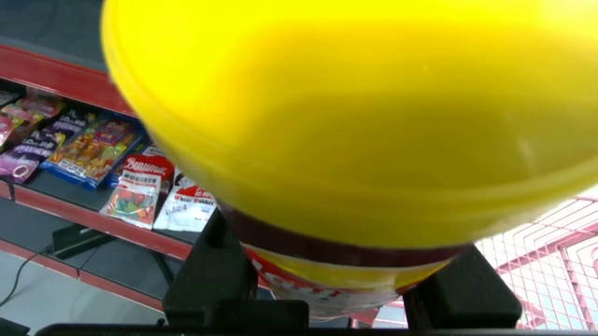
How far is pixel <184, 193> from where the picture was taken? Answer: About 700 mm
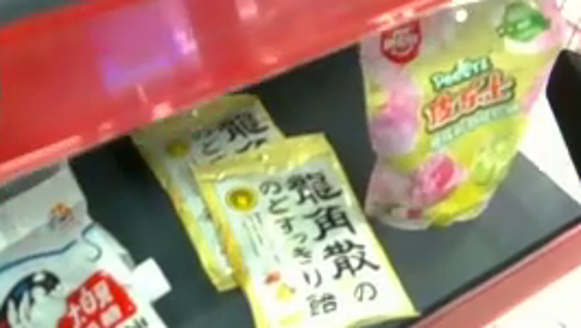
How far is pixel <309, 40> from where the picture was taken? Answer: About 227 mm
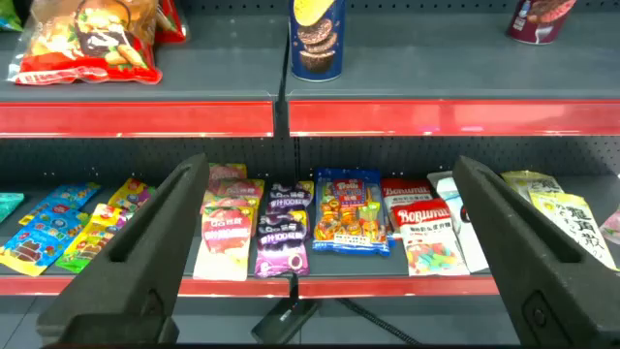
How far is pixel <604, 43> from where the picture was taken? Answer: About 465 mm
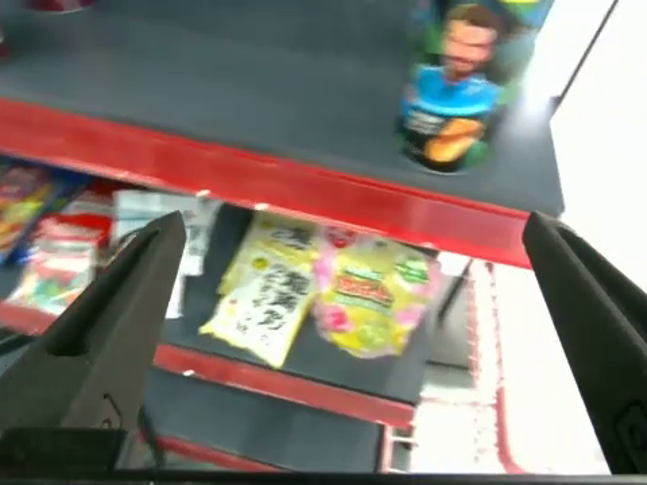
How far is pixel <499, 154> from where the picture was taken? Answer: About 318 mm
